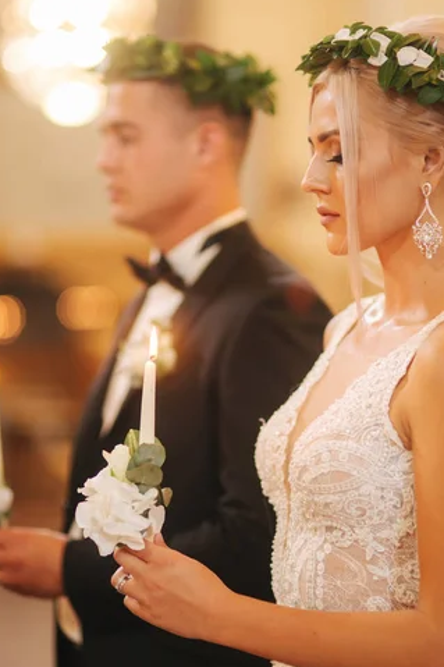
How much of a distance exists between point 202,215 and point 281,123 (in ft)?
21.5

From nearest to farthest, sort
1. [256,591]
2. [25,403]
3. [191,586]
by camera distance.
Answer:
[191,586]
[256,591]
[25,403]

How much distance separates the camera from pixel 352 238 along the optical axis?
68.0 inches

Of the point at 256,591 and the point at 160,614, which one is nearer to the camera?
the point at 160,614

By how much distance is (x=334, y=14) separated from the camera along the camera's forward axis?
30.2 ft

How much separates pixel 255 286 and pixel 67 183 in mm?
7079

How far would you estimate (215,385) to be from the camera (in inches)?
99.0

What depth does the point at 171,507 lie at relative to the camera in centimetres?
249

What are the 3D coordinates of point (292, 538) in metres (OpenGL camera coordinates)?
(0.12, -0.35, -1.84)

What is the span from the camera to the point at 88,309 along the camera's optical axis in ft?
32.4

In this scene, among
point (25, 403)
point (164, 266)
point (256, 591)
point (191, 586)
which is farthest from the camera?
point (25, 403)

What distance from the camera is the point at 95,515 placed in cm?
150

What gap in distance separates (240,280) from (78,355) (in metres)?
7.42

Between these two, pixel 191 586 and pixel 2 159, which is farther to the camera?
pixel 2 159

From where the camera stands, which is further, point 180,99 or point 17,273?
point 17,273

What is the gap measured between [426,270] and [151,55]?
1.37 m

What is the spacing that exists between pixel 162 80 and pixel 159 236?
0.41 meters

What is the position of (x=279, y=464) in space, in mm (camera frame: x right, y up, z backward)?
(99, -228, -1883)

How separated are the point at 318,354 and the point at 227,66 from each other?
0.87 metres

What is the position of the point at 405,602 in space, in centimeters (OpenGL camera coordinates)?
(28, -41, -167)

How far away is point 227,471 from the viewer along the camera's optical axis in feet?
7.94

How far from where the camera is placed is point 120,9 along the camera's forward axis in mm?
4848

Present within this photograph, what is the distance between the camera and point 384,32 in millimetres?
1768
